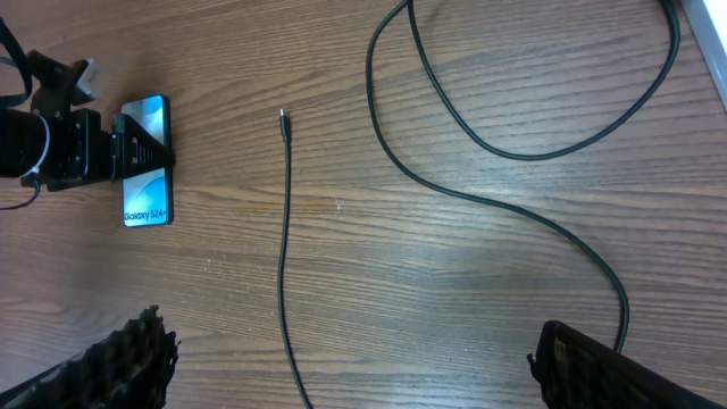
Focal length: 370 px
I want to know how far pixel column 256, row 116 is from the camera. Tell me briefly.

40.2 cm or so.

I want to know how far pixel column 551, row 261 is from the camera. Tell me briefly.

29.7 cm or so.

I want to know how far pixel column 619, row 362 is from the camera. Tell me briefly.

7.0 cm or so.

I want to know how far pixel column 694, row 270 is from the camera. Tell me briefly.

26.5 cm or so.

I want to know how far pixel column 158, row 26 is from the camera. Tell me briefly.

45.8 cm or so.

